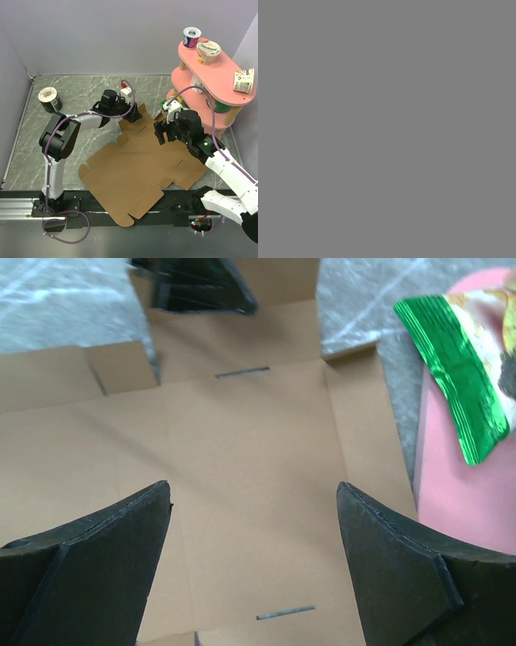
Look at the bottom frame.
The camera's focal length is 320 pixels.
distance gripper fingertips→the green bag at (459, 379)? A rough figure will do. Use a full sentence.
From the fingertips, the distance to the green bag at (459, 379) comes to 25 cm.
